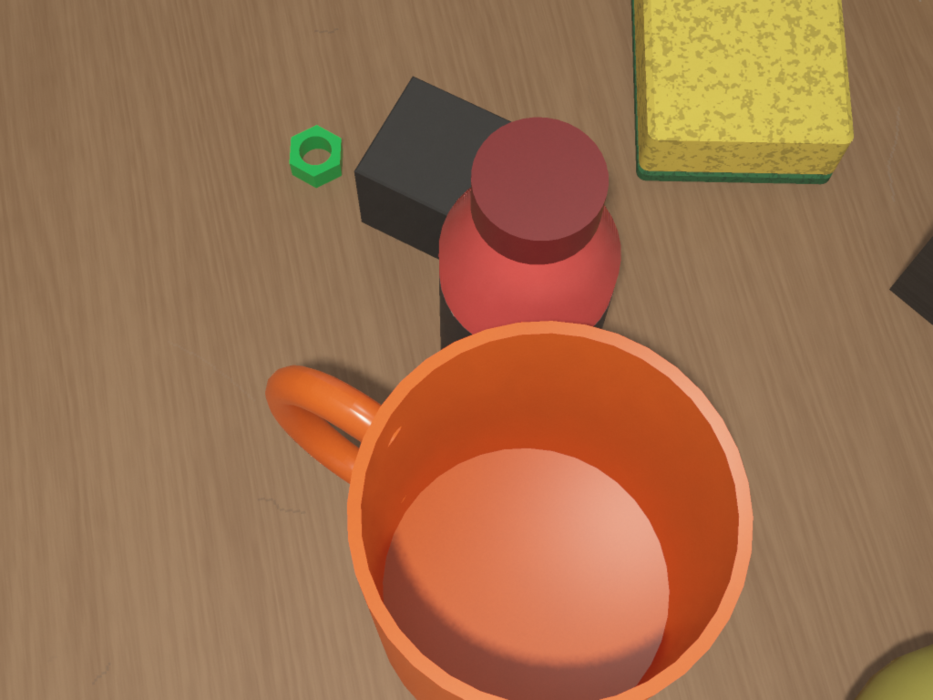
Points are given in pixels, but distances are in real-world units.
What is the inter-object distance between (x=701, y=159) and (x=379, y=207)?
3.99 inches

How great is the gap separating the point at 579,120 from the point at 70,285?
171 mm

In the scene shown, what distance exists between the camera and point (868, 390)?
0.406 metres

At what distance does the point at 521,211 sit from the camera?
11.26 inches

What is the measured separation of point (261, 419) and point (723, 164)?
0.164 meters

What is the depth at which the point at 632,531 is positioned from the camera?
38.6 cm

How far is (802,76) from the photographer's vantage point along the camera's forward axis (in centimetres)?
40.8

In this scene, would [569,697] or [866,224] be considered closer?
[569,697]

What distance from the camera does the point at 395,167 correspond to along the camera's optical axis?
0.389 m

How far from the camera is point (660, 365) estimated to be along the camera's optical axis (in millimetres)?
300

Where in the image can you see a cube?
[421, 163]

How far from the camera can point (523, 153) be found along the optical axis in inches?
11.45

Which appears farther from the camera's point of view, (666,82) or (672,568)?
(666,82)

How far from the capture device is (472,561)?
383 millimetres

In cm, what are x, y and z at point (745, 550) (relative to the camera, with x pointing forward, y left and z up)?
(28.6, -6.0, -4.3)

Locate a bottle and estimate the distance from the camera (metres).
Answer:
[529, 233], 0.284 metres

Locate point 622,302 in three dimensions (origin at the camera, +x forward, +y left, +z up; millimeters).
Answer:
(415, -49, 15)

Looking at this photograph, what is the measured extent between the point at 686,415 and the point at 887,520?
119 millimetres
